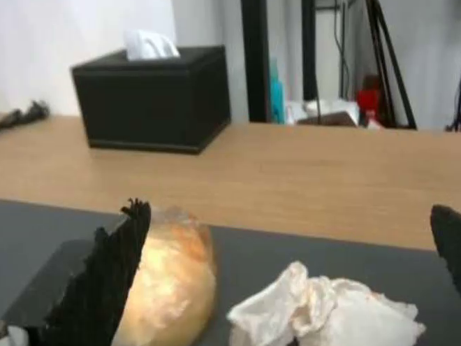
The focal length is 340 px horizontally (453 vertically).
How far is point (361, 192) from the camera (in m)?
0.367
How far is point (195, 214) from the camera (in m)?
0.366
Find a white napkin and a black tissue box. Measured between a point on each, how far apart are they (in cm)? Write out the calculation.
White napkin: pixel (344, 324), depth ≈ 21.4 cm
Black tissue box: pixel (167, 104), depth ≈ 48.3 cm
Gap across the image ≈ 25.3 cm
Depth gap = 48.3 - 21.4 = 26.9 cm
Straight-line distance = sqrt(gap across the image^2 + depth gap^2) = sqrt(25.3^2 + 26.9^2) = 36.9 cm
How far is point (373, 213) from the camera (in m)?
0.334
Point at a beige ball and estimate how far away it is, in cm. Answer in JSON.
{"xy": [170, 305], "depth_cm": 22.4}
